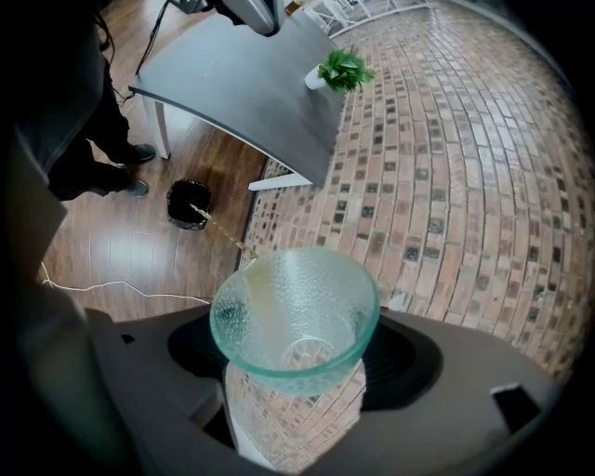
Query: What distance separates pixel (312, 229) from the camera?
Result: 0.656 metres.
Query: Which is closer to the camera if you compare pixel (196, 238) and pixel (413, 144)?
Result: Pixel (413, 144).
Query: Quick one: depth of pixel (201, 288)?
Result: 0.968 metres.
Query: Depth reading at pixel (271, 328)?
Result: 0.100 metres.
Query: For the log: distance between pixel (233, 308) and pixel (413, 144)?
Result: 0.687 metres.
